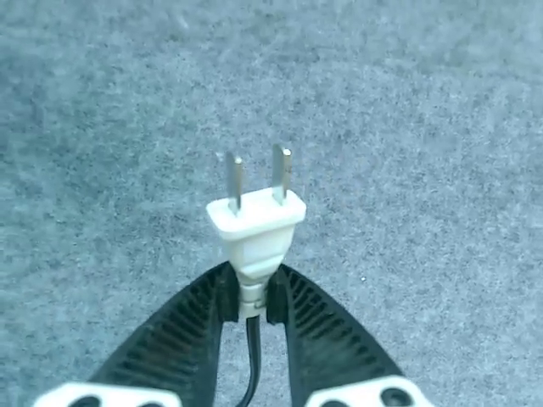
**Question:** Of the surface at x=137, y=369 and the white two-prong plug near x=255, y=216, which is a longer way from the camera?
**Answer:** the white two-prong plug near x=255, y=216

